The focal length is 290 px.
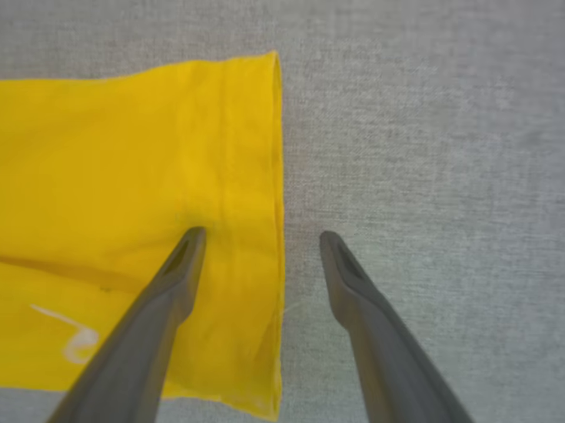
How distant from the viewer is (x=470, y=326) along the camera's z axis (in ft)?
0.384

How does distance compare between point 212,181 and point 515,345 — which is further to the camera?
point 515,345

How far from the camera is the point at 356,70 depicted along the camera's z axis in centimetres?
10.5

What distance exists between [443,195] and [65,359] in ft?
0.533

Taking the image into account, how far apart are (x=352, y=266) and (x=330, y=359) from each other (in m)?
0.052

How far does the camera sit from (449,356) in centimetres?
11.9

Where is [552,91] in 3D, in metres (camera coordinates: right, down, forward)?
(0.096, -0.043, 0.109)

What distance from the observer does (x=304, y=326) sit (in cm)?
11.5

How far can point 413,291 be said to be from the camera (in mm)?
114

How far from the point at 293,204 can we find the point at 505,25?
0.323ft

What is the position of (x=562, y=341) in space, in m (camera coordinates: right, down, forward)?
(0.109, 0.051, 0.119)

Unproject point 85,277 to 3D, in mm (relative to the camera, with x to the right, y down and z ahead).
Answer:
(-77, 26, 106)

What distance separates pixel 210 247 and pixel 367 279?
52mm

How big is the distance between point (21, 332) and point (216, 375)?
0.085 metres

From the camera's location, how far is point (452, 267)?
11.3 centimetres

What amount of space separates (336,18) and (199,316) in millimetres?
118

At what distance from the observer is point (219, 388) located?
11.0cm

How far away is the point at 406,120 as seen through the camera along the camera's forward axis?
0.107 meters

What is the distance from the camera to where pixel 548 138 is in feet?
0.362
